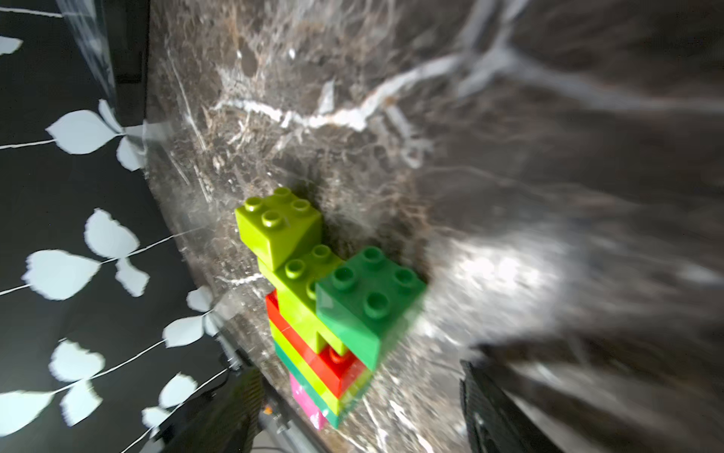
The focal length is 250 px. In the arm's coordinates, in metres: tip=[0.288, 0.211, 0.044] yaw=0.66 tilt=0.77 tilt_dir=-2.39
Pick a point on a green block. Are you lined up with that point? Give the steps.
Green block: pixel (333, 298)
Where the gripper would land if lowered vertically: (411, 323)
Error right in the image ≈ -0.015 m
Error up in the image ≈ 0.026 m
Image right, in the arm's axes = (cos(yaw), sin(yaw)) = (cos(0.66), sin(0.66)) = (0.790, 0.613)
Image up, in the arm's axes = (-sin(yaw), cos(yaw)) = (-0.613, 0.790)
Move = error right × image right + error up × image up = -0.015 × (0.790, 0.613) + 0.026 × (-0.613, 0.790) = (-0.028, 0.011) m
Target = tip + move = (0.288, 0.211) + (-0.028, 0.011) = (0.260, 0.222) m
Length of the move = √((-0.028)² + 0.011²) = 0.030 m
Lined up (within 0.02 m)? 0.030 ≥ 0.02, so no
